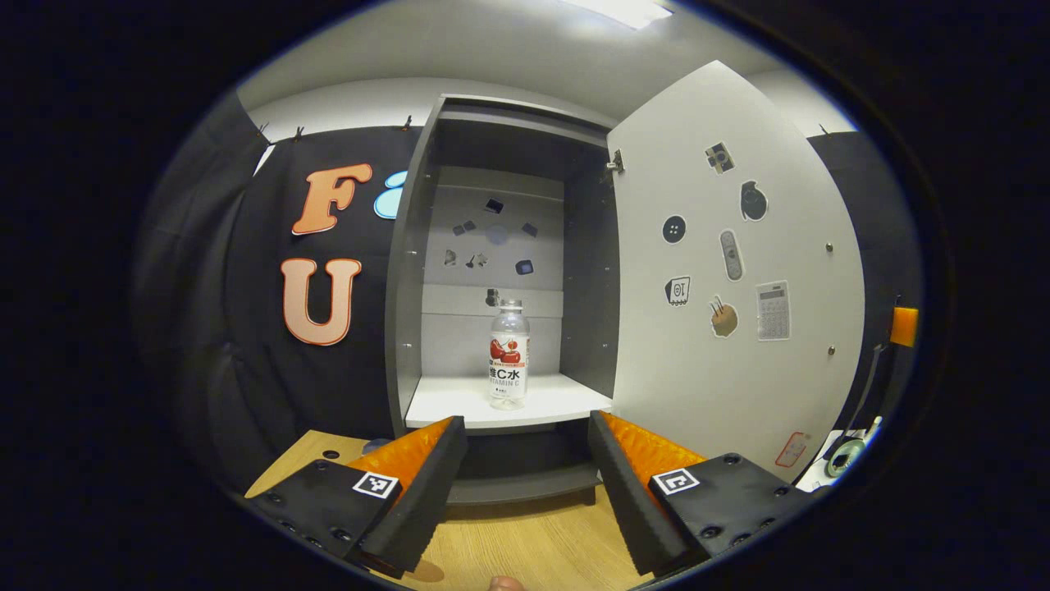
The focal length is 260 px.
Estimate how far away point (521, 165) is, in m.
0.619
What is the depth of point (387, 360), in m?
0.302
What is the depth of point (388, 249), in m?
0.765
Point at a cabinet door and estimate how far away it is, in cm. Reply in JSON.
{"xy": [730, 271], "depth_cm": 21.9}
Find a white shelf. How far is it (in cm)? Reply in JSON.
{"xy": [447, 402], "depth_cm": 42.4}
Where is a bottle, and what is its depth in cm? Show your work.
Pixel: (509, 355)
Endpoints: (488, 355), (528, 355)
Apparent size = 528 - 488 = 40 px
Actual size: about 6.4 cm
Distance from the camera = focal length * actual size / apparent size = 260 * 6.4 / 40 = 41.6 cm
